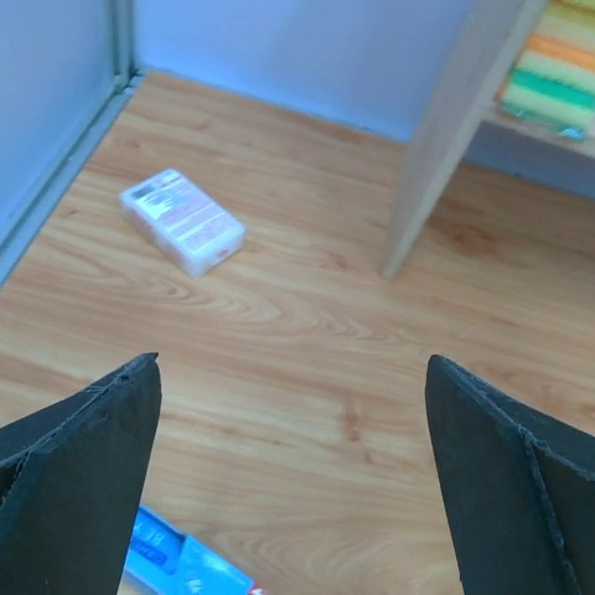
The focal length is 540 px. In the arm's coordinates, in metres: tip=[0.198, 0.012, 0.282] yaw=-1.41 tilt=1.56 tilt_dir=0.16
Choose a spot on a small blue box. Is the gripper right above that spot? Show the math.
Small blue box: pixel (176, 567)
Spot straight below the gripper: (218, 564)
Gap right in the image: about -0.026 m
Gap up in the image: about -0.003 m
Image right, in the arm's axes = (cos(yaw), sin(yaw)) = (cos(-1.41), sin(-1.41)) = (0.160, -0.987)
Image up, in the arm's axes = (-sin(yaw), cos(yaw)) = (0.987, 0.160)
Move = gap right * image right + gap up * image up = -0.026 * (0.160, -0.987) + (-0.003) * (0.987, 0.160) = (-0.007, 0.025) m
Goal = tip + move = (0.198, 0.012) + (-0.007, 0.025) = (0.191, 0.037) m
Distance to move = sqrt((-0.007)^2 + 0.025^2) = 0.026 m
Lined up (within 0.02 m)? 0.026 >= 0.02, so no
